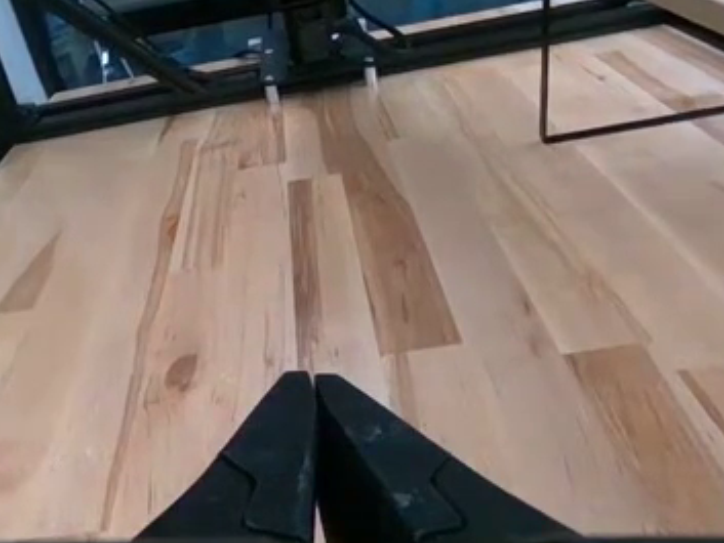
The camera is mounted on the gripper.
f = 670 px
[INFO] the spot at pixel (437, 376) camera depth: 344mm
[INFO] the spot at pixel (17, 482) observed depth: 306mm
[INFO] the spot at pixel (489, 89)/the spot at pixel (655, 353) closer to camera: the spot at pixel (655, 353)
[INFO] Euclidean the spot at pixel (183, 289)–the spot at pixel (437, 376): 184mm
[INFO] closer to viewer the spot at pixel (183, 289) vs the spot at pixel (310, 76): the spot at pixel (183, 289)
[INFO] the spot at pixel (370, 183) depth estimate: 530mm
